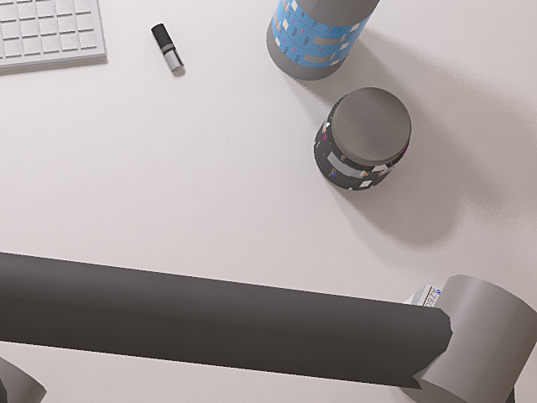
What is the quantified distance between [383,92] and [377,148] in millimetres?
58

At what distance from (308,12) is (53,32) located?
0.911 ft

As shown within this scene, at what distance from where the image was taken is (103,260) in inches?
62.00

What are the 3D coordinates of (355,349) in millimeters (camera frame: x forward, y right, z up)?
(1107, 61, -103)

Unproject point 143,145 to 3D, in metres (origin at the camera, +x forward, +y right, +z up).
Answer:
(1.612, -0.127, 0.057)

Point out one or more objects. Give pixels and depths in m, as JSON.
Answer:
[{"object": "jar", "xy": [362, 138], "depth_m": 1.548}]

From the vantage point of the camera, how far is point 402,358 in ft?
3.659

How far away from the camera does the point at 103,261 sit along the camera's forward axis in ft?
5.166

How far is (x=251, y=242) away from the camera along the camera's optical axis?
1.603m

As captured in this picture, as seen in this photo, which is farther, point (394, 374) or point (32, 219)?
point (32, 219)

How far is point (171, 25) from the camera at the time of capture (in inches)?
64.97

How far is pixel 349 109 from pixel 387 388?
28.1 cm

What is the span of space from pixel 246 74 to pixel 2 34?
0.252 metres

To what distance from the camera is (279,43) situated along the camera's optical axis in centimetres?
161.1

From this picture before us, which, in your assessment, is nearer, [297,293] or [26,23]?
[297,293]

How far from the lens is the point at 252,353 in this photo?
109.5 centimetres

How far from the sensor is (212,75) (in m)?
1.643
